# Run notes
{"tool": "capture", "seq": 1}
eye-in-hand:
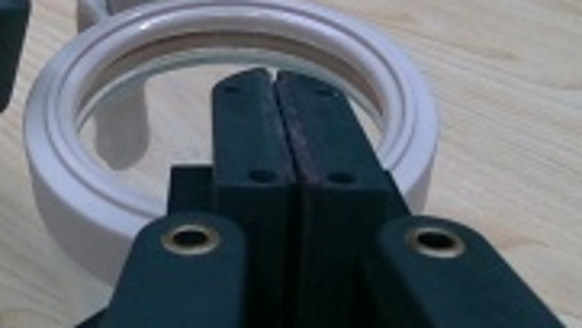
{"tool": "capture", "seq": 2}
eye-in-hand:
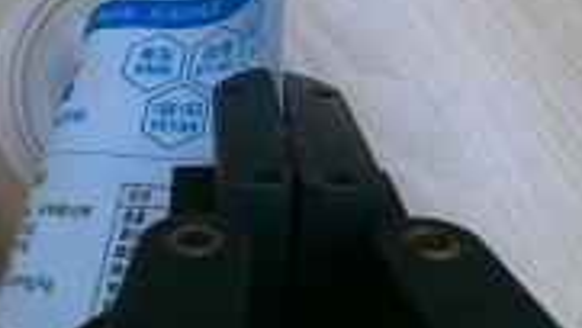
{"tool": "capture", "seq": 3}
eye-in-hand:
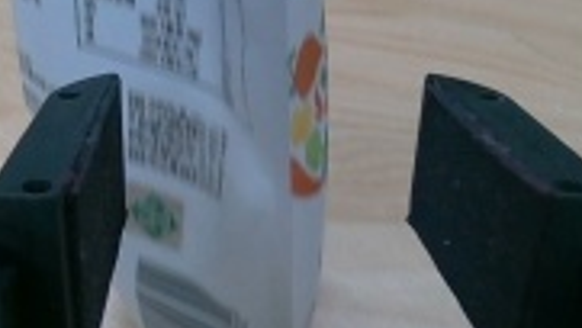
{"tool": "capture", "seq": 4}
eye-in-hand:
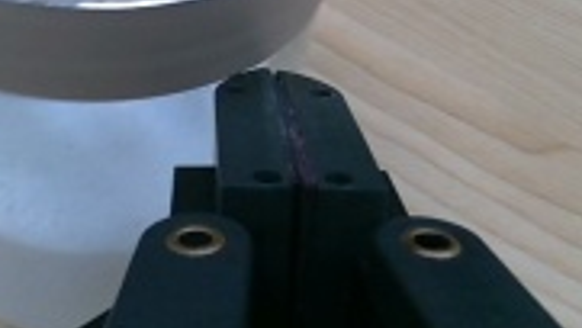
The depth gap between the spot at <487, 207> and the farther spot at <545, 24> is 59 millimetres.
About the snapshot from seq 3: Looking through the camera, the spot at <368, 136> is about 229 millimetres away.
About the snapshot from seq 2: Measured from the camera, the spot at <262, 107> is 106 millimetres away.
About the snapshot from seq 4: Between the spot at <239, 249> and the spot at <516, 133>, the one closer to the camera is the spot at <239, 249>.
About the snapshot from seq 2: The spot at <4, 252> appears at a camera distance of 261 millimetres.
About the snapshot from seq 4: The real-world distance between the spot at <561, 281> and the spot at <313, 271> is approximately 119 millimetres.
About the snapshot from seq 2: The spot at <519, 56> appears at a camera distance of 302 millimetres.
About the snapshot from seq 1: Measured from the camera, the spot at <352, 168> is 82 millimetres away.
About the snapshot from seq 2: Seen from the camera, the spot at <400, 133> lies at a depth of 292 millimetres.
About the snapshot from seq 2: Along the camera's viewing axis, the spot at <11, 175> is 260 millimetres out.
